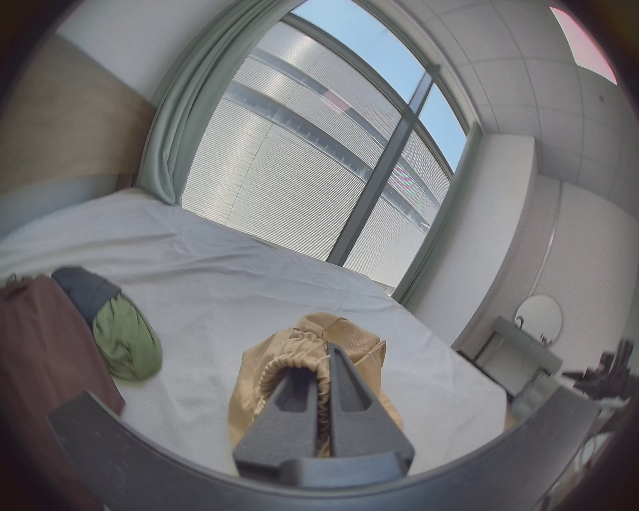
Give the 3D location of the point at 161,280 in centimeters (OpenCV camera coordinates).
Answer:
(-38.3, 6.0, 32.7)

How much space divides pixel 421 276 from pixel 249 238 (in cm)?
185.6

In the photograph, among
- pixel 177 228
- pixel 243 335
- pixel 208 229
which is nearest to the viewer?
pixel 243 335

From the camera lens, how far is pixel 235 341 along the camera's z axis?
0.31m

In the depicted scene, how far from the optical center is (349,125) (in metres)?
1.18

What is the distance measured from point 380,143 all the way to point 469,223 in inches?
52.75

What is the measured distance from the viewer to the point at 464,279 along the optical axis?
4.879 feet

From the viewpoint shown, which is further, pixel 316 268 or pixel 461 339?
pixel 461 339

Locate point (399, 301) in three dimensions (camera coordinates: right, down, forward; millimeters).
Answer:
(953, 540, 1894)

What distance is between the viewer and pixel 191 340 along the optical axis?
25.5 cm

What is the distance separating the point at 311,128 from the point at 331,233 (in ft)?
2.83

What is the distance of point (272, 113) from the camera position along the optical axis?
930 millimetres

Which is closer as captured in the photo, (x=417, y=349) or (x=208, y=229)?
(x=417, y=349)

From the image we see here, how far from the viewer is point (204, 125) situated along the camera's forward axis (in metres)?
0.70

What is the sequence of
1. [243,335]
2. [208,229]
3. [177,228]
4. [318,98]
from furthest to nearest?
[318,98]
[208,229]
[177,228]
[243,335]

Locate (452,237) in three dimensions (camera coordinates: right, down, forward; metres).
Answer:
(1.544, -0.216, 1.690)

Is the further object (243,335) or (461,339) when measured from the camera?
(461,339)

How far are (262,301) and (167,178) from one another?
0.90 meters

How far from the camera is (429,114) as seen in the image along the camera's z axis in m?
1.35

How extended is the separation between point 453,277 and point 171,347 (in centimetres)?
220.4

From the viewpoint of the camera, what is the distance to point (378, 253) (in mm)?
1692

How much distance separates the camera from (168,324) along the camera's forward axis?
0.821ft

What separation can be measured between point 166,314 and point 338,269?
1159mm
